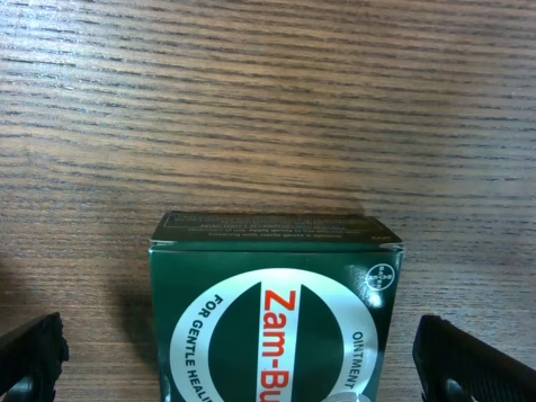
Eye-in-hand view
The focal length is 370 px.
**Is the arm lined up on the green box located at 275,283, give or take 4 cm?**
yes

